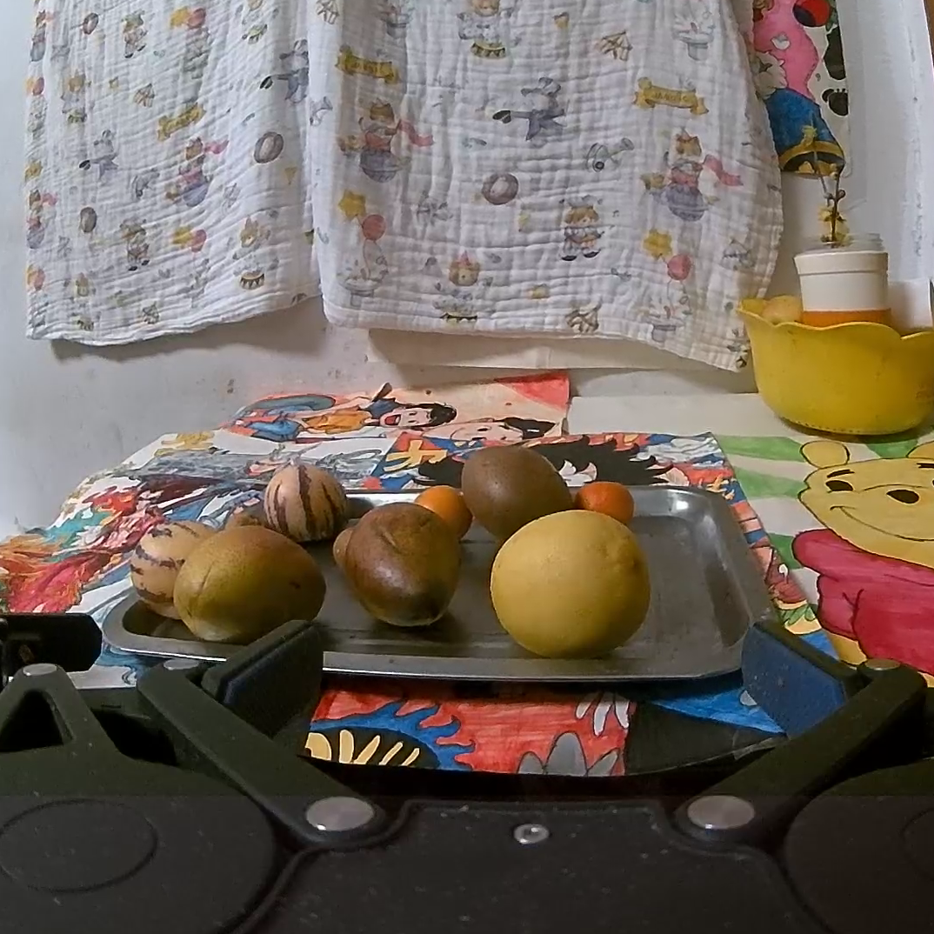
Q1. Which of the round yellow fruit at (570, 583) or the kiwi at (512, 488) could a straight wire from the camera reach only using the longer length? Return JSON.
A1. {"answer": "the kiwi"}

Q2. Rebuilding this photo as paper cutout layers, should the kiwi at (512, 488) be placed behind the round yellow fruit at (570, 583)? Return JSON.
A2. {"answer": "yes"}

